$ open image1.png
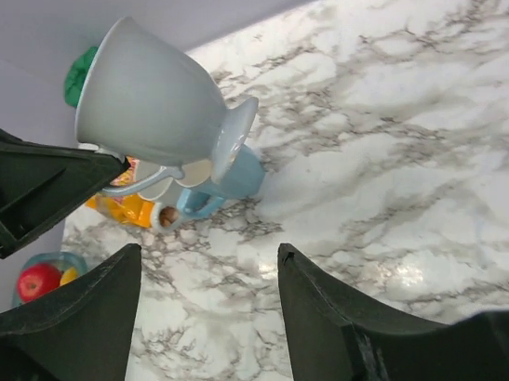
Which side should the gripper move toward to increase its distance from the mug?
Right.
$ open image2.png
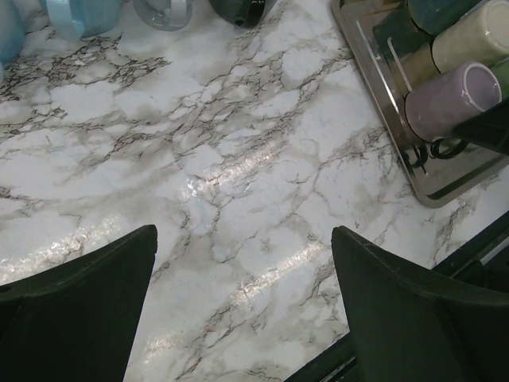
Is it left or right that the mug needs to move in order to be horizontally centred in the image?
Left.
